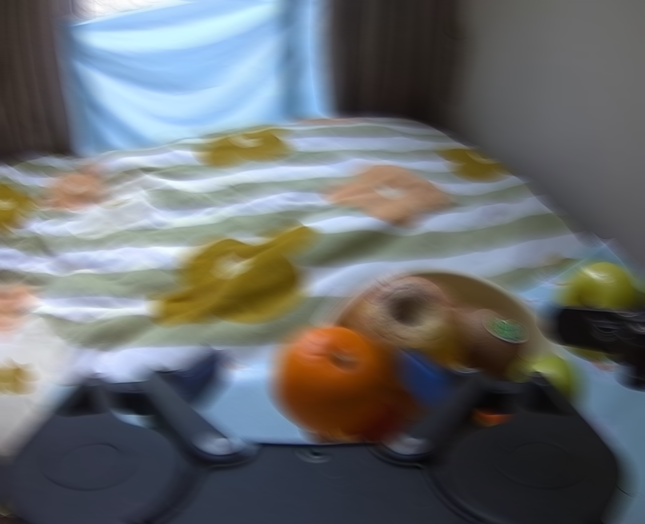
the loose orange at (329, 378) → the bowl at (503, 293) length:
0.176 meters
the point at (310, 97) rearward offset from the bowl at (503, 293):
1.109 meters
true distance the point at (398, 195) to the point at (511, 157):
0.627 meters
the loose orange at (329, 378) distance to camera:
0.138 meters
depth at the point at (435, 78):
1.186 meters
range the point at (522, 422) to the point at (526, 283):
0.567 meters
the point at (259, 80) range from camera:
1.220 meters
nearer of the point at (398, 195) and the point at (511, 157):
The point at (398, 195)
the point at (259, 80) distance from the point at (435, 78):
0.766 meters
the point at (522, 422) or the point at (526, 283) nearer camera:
The point at (522, 422)
